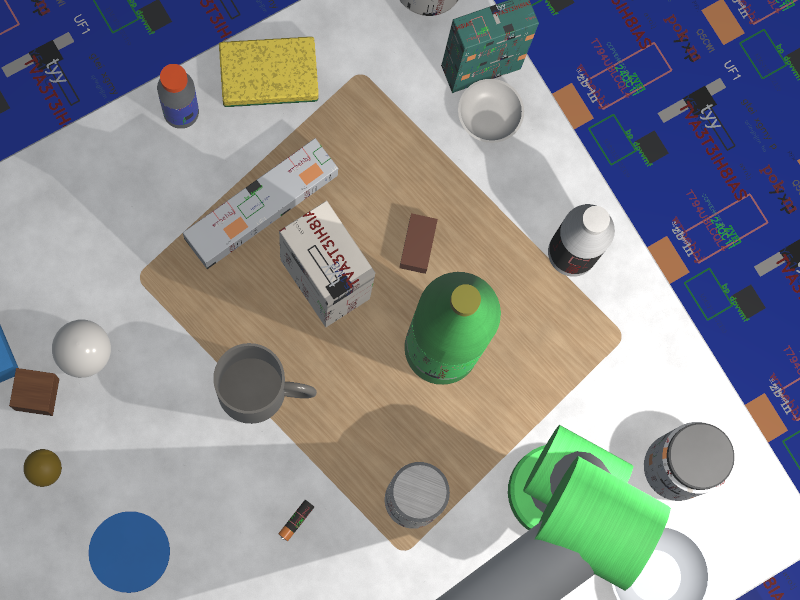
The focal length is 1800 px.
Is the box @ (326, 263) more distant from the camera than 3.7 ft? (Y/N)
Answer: Y
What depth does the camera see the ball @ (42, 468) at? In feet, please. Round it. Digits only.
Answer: 7
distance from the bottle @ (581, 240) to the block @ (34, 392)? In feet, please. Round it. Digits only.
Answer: 2
